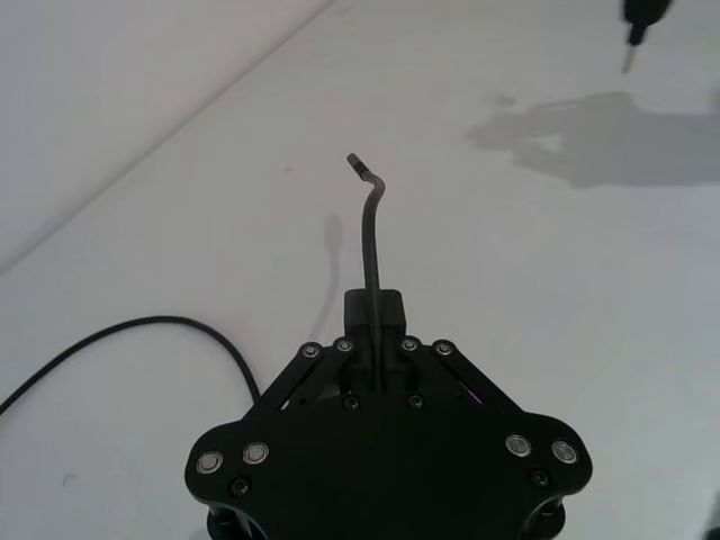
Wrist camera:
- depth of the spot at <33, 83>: 30 cm
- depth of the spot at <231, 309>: 28 cm
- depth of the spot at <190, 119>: 41 cm
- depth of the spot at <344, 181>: 33 cm
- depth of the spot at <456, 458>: 9 cm
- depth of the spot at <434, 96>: 36 cm
